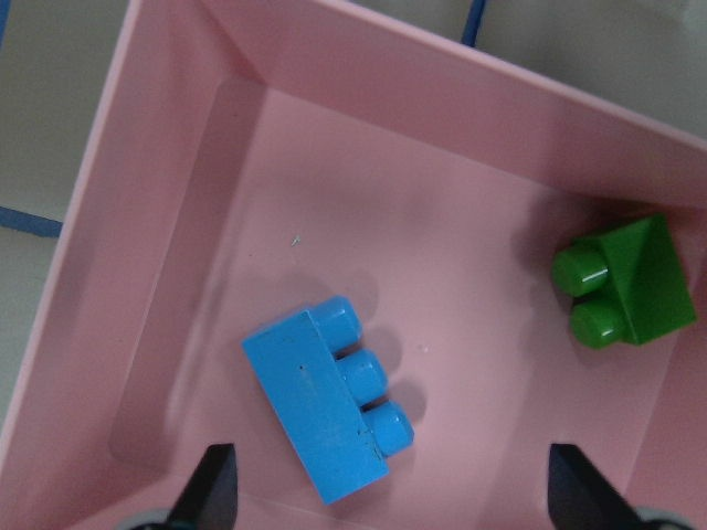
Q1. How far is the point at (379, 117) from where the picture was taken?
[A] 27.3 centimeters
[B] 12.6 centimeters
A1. [A] 27.3 centimeters

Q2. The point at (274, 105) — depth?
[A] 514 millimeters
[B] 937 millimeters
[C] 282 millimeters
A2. [C] 282 millimeters

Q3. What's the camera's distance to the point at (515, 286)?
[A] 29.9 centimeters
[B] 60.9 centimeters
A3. [A] 29.9 centimeters

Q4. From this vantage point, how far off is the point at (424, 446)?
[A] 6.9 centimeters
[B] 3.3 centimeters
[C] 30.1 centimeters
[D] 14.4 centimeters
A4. [C] 30.1 centimeters

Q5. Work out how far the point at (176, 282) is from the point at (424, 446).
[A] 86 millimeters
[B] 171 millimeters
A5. [B] 171 millimeters

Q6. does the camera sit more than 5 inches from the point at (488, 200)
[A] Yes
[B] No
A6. [A] Yes

